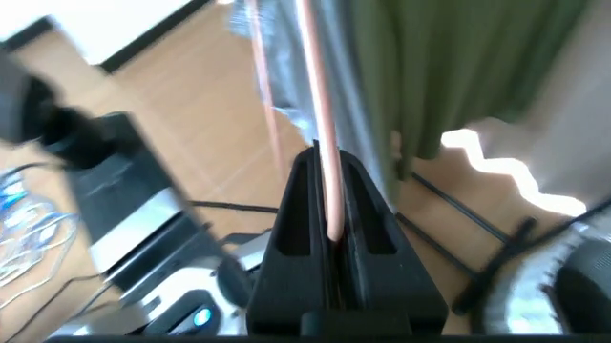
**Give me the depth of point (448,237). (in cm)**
~99.7 cm.

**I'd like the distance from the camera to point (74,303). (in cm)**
~119.4 cm.

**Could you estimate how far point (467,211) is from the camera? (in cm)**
~101.4 cm.

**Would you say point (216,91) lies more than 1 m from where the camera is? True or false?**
True.

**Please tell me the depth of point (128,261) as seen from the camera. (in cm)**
~42.3 cm.

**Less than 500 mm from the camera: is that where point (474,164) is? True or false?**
False.

